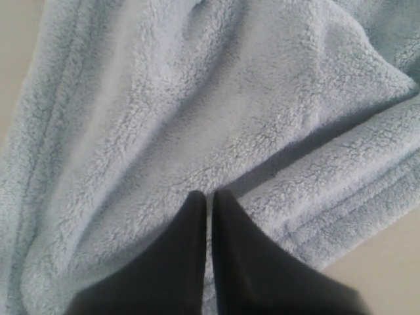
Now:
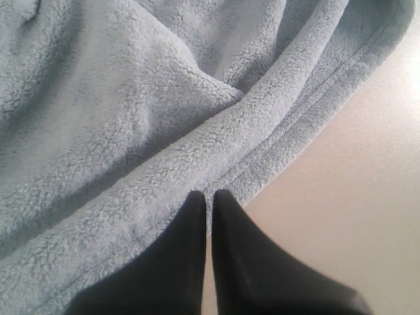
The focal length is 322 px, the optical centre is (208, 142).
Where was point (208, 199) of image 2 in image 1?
moved
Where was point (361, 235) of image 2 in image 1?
out of view
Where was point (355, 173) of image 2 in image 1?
out of view
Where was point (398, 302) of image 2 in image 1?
out of view
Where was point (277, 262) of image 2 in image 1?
on the gripper
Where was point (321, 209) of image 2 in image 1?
out of view
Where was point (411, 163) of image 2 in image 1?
out of view
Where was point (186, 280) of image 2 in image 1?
on the gripper
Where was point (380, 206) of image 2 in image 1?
out of view
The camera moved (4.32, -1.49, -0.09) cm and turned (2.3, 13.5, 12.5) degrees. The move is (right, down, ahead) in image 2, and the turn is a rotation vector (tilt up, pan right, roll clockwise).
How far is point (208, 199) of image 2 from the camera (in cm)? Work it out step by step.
In image 1: it moved, so can't triangulate
Estimated depth ≈ 10.6 cm
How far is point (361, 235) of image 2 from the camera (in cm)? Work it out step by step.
In image 1: out of view, so can't triangulate
Estimated depth ≈ 21.9 cm
